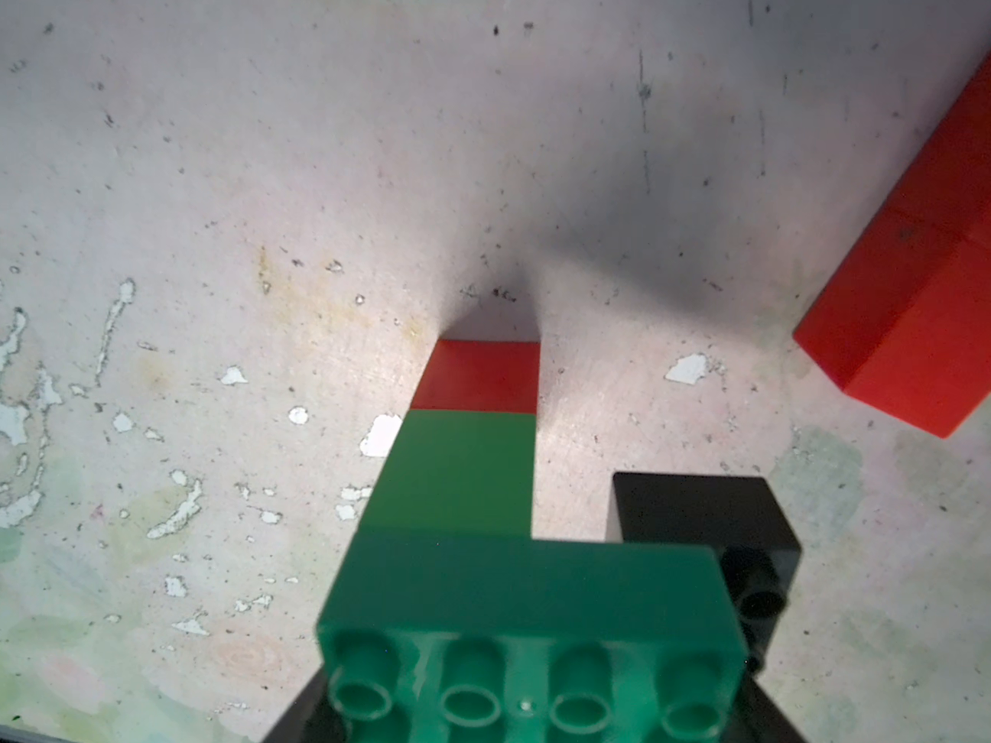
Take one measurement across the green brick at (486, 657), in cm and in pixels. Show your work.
Physical size ≈ 6.0 cm
Edges: (321, 647), (740, 673)
Apparent size = √((740 - 321)² + (673 - 647)²) = 420 px
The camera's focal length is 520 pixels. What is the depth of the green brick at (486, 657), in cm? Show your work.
Distance = focal length · physical size / apparent size = 520 · 6.0 / 420 = 7.4 cm
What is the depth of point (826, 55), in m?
0.12
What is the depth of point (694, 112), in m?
0.13
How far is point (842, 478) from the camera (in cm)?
17.6
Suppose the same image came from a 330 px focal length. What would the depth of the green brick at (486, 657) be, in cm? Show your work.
Distance = focal length · physical size / apparent size = 330 · 6.0 / 420 = 4.7 cm
